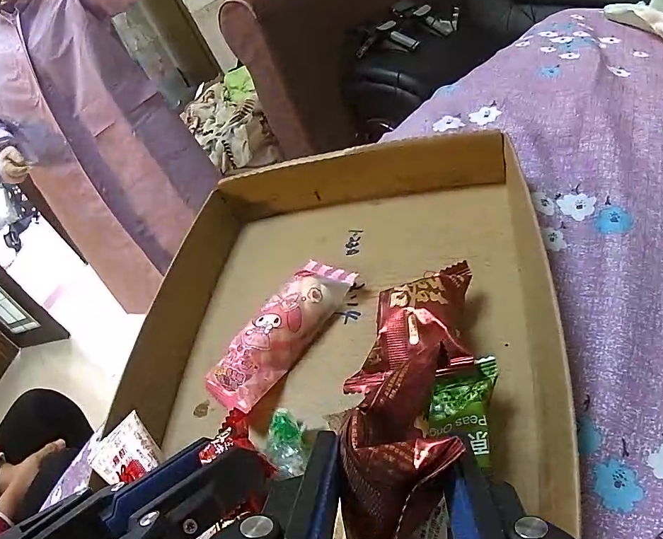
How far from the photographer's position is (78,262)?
8.953ft

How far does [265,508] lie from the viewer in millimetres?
82

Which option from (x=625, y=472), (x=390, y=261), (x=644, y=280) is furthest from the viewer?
(x=390, y=261)

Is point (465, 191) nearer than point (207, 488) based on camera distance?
No

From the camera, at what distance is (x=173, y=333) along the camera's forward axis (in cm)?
25.0

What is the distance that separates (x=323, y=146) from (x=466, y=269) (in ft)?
4.046

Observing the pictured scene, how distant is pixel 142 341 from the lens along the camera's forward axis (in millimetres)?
230

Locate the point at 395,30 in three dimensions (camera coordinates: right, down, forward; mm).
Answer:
(175, -756, 1208)

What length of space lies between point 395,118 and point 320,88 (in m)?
0.246

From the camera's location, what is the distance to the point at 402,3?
1.275 m

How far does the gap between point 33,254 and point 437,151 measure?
14.285ft

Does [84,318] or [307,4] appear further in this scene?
[84,318]

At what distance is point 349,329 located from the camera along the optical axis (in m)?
0.218

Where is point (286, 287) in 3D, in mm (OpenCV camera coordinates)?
(-24, 9, 232)

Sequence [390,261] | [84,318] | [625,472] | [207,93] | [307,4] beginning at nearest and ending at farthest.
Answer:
[625,472] → [390,261] → [307,4] → [84,318] → [207,93]

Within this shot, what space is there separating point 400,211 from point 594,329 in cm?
14.1

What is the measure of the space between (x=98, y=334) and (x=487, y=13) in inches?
85.57

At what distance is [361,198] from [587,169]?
0.151 m

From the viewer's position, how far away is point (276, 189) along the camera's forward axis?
0.988 feet

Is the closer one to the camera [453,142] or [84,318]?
[453,142]

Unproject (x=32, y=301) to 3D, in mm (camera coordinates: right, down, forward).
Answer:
(-1666, 109, 1995)

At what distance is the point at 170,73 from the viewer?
2806 millimetres

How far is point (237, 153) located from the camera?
1.609 m
